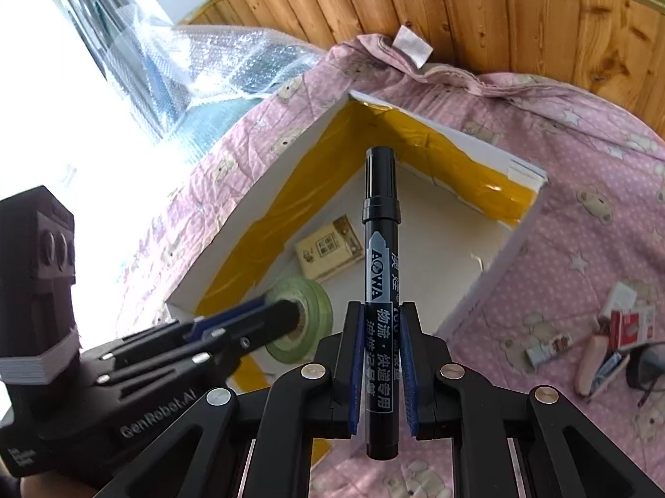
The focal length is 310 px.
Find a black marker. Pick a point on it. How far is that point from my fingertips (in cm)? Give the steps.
Where the fingertips would meet: at (380, 316), depth ≈ 12.9 cm
Black marker: at (382, 214), depth ≈ 12.5 cm
Ahead = object depth - fingertip depth = 12.5 - 12.9 = -0.4 cm
Right of the fingertips ≈ 0.1 cm
Down from the fingertips ≈ -4.3 cm
Distance = √(ahead² + right² + down²) = √((-0.4)² + 0.1² + (-4.3)²) = 4.3 cm
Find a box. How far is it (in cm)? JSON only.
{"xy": [469, 199], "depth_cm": 33.1}
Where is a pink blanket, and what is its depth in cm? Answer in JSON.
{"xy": [631, 212], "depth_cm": 26.7}
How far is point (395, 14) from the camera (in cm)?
40.0
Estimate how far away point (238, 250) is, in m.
0.31
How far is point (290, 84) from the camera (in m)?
0.49
